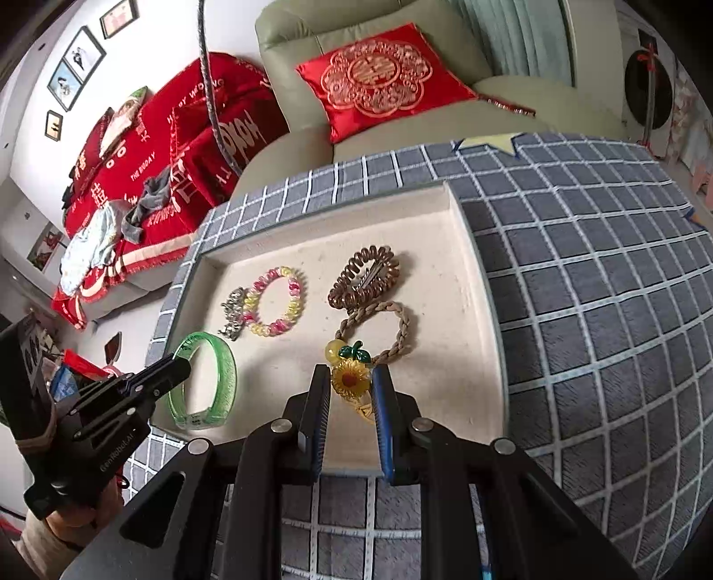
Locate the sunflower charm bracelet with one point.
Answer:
(350,378)

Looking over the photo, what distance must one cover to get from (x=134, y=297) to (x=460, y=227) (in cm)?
185.1

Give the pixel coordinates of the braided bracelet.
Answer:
(401, 330)

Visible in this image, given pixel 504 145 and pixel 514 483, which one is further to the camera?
pixel 504 145

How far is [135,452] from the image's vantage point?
231 mm

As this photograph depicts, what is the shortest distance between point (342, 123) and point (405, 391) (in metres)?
0.691

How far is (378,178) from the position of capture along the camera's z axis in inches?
11.70

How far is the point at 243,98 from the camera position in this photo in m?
0.902

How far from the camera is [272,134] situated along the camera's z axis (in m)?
1.004

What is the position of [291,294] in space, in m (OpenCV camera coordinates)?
(-0.051, -0.009, 0.237)

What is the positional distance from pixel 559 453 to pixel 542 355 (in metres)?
0.066

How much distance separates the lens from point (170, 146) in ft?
2.450

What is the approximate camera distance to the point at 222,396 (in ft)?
0.507

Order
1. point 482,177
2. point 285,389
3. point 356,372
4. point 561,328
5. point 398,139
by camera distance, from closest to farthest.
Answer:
point 356,372 < point 561,328 < point 285,389 < point 482,177 < point 398,139

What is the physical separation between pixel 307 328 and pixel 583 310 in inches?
8.48

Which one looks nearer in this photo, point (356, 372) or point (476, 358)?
point (356, 372)

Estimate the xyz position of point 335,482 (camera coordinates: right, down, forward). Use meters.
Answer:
(-0.009, 0.117, 0.153)

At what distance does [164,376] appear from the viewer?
164 millimetres

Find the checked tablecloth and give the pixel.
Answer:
[601, 312]

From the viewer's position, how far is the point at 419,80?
518mm
